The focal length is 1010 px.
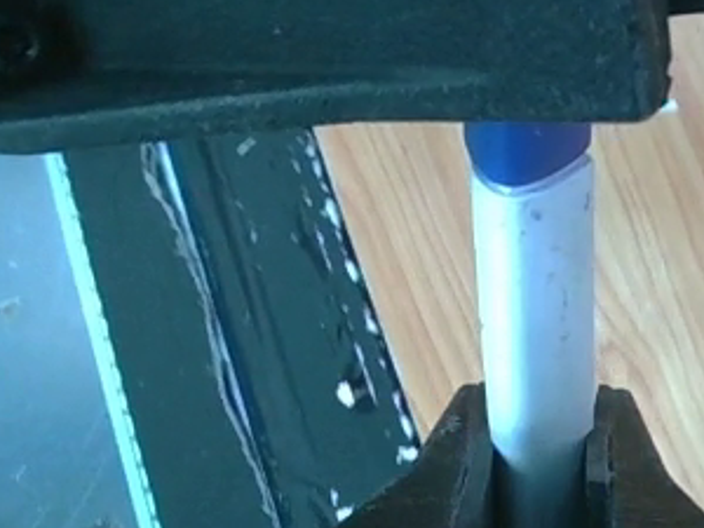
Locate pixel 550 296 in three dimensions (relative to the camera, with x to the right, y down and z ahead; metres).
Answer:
(0.020, 0.003, 0.101)

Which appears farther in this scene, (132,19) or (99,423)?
(99,423)

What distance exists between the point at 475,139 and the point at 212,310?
303mm

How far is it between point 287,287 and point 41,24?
0.841 feet

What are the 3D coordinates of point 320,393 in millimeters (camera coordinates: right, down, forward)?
(-9, 45, 360)

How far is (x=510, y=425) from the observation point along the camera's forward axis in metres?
0.109

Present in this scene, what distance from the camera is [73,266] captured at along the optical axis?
0.446m

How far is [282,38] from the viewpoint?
0.103 m

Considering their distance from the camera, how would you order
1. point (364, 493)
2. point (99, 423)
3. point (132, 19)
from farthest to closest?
point (99, 423), point (364, 493), point (132, 19)

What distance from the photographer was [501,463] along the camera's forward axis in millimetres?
111

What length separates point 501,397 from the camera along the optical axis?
0.109 meters

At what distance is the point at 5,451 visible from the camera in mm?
460

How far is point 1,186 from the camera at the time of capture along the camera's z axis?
1.585 ft

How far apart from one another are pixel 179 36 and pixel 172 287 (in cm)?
30.4

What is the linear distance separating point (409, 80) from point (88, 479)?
0.363m

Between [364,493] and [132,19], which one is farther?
[364,493]

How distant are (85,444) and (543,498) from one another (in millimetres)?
345

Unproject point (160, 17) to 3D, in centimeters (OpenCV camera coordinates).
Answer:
(-1.9, -2.5, 11.2)

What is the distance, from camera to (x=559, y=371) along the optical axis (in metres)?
0.105

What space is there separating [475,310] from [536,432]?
0.217 metres

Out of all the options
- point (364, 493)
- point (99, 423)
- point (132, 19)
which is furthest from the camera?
point (99, 423)

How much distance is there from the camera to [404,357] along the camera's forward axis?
0.339 meters
